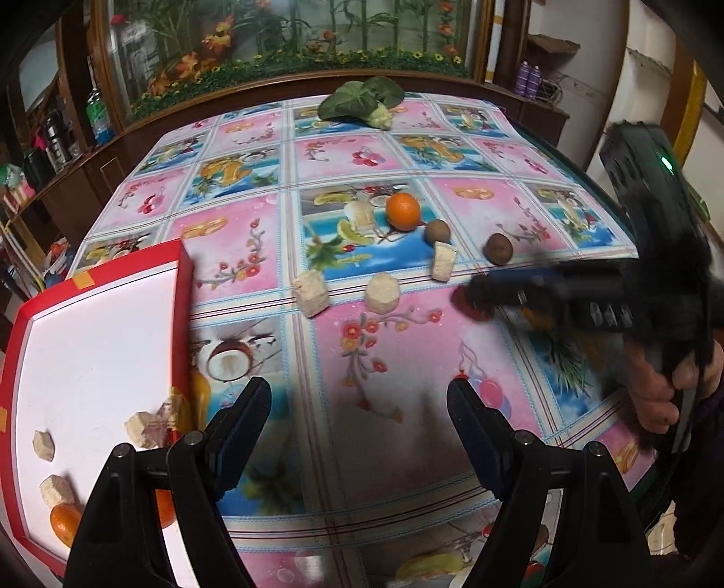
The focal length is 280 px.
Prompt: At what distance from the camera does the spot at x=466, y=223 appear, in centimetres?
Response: 24.3 cm

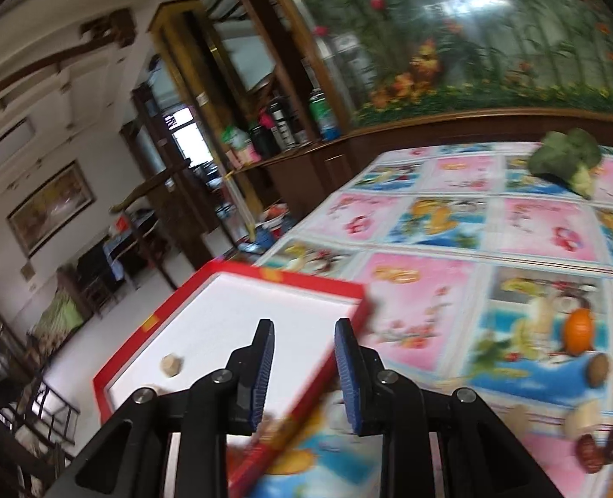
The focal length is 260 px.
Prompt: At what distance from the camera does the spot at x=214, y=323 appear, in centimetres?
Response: 29.2 cm

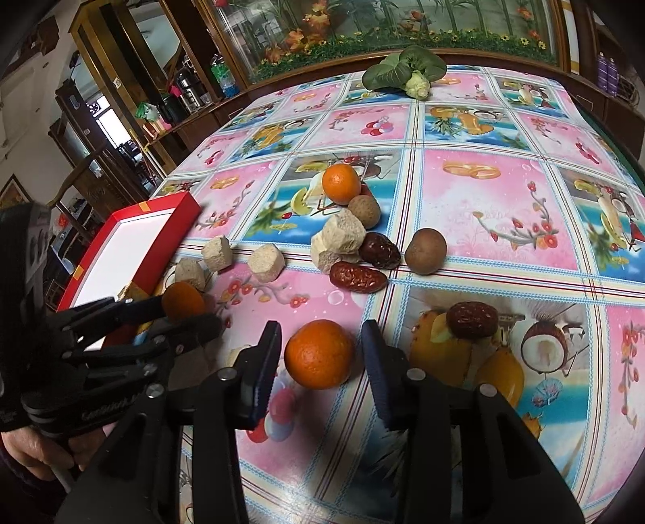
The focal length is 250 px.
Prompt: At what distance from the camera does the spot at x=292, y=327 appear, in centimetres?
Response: 14.4 cm

